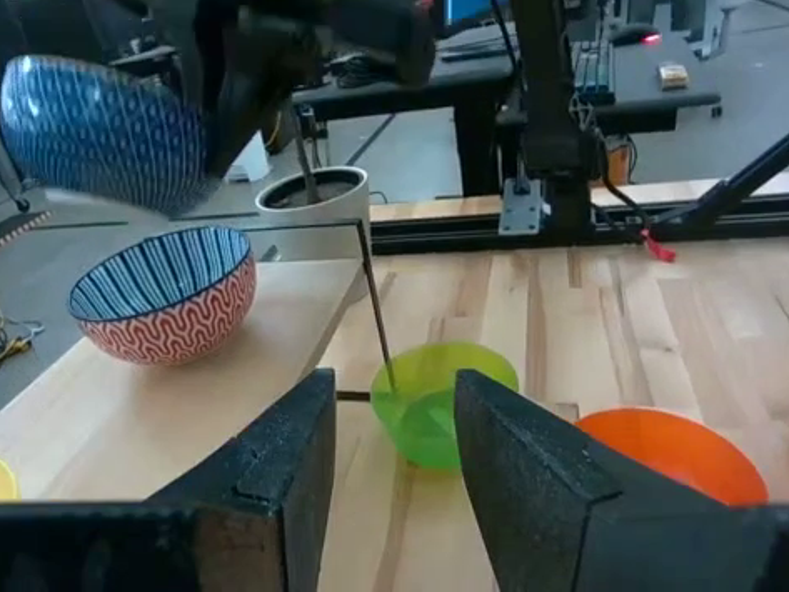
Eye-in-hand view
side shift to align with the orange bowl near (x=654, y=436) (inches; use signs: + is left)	-7.9
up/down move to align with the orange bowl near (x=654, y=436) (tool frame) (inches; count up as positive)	-6.3
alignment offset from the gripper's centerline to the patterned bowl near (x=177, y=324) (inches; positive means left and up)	(4.2, -2.5)
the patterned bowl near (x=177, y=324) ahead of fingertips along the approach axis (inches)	7.2
